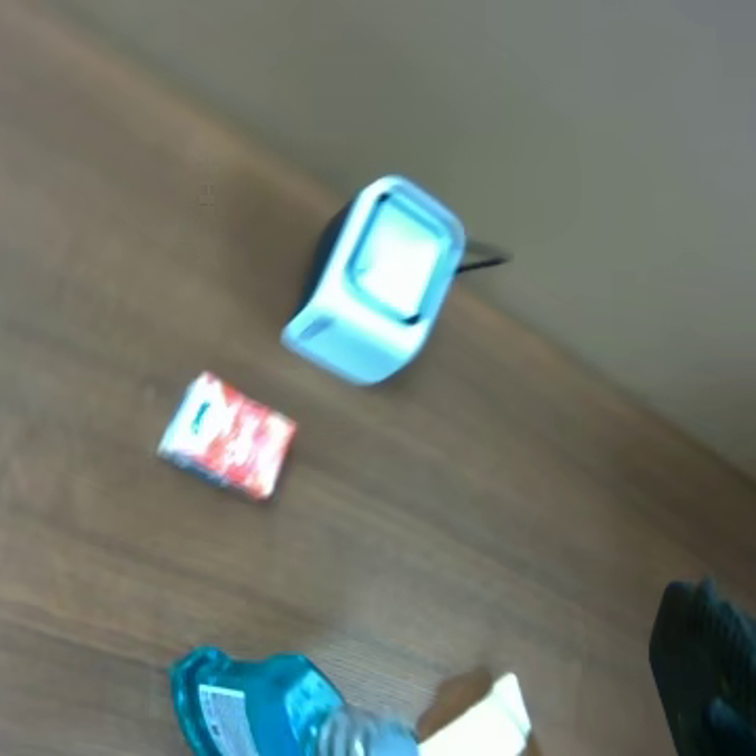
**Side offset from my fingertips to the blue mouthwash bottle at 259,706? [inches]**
left: 0.9 in

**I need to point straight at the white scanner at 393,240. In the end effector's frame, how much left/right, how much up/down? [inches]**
right: 2.2 in, down: 2.1 in

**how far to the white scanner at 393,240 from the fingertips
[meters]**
about 0.415 m

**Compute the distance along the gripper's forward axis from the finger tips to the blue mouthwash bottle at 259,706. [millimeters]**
about 132 mm

